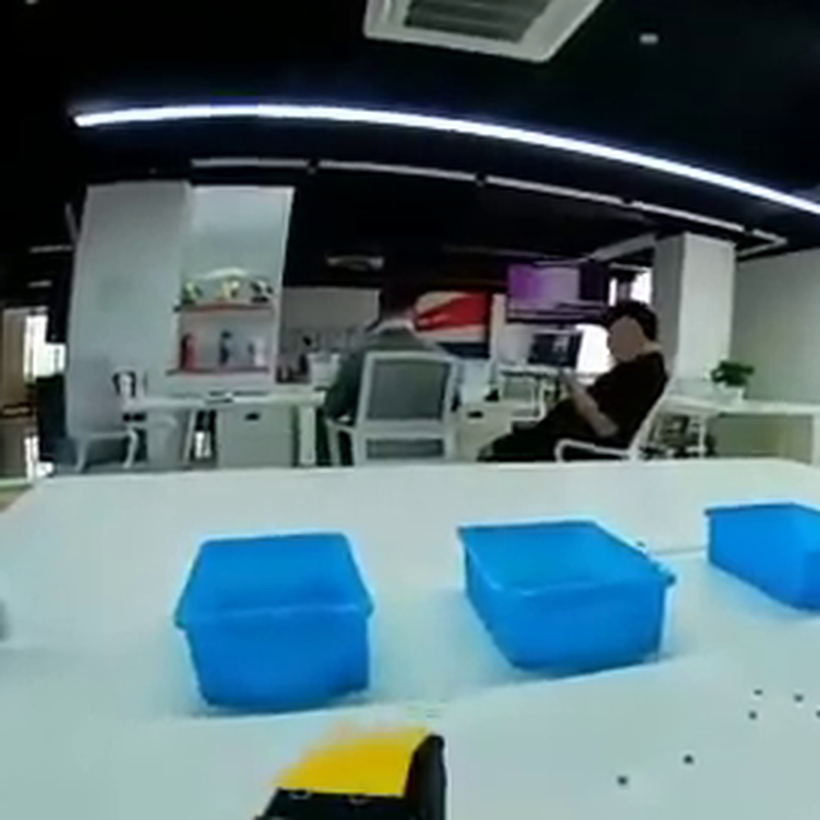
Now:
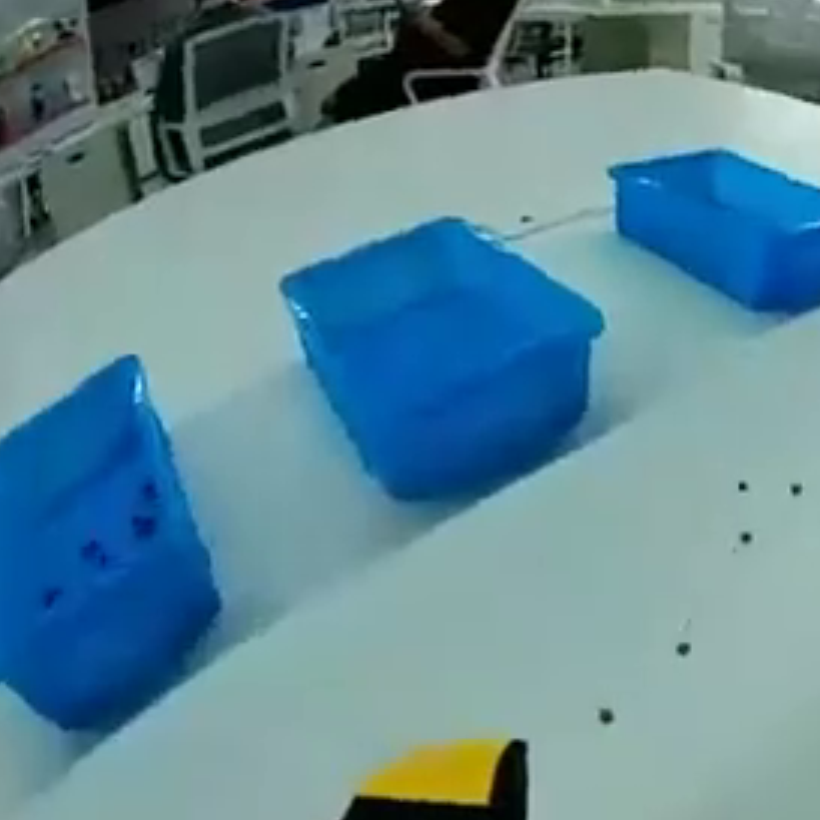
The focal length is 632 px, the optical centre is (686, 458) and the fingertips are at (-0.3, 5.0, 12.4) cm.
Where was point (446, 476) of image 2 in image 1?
[552, 656]
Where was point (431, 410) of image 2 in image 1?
[547, 606]
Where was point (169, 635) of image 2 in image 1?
[324, 680]
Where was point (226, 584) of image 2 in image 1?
[375, 677]
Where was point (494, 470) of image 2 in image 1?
[587, 660]
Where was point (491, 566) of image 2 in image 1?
[572, 705]
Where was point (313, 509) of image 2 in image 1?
[451, 658]
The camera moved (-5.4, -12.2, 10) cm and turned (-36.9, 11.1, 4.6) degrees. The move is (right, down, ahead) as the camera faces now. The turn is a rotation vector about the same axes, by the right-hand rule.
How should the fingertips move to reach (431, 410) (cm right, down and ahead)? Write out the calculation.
Match in image 1: (547, 606)
Lens distortion: small
With the camera's turn undone = (547, 606) rotated by (36.9, -11.1, -4.6) degrees = (390, 194)
Shift in y = 194 - 410 = -216 px
Pixels from centre = 194 - 458 = -264 px
Depth = (focal length × move down - pixels from centre × move ahead) / shift = (632 × (-12.2) - (-264) × 10) / (-216) = (-7710.4 - (-2640)) / (-216) = -5070.4 / (-216) = 23.5 cm
Right of the camera ≈ -10.1 cm
Down from the camera ≈ -1.9 cm
From the fingertips = (right, down, depth) - fingertips = (-10.1, -1.9, 23.5) - (-0.3, 5.0, 12.4) = (-9.8, -6.9, 11.1) cm
Between the fingers? no
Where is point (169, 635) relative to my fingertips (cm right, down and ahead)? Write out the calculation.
Match in image 1: (324, 680)
Lens distortion: significant, but it mostly cancels in the depth
With the camera's turn undone = (324, 680) rotated by (36.9, -11.1, -4.6) degrees = (156, 297)
Shift in y = 297 - 635 = -338 px
Pixels from centre = 297 - 458 = -161 px
Depth = (focal length × move down - pixels from centre × move ahead) / shift = (632 × (-12.2) - (-161) × 10) / (-338) = (-7710.4 - (-1610)) / (-338) = -6100.4 / (-338) = 18.0 cm
Right of the camera ≈ -20.5 cm
Down from the camera ≈ 7.0 cm
From the fingertips = (right, down, depth) - fingertips = (-20.5, 7.0, 18.0) - (-0.3, 5.0, 12.4) = (-20.2, 2.0, 5.6) cm
Between the fingers? no
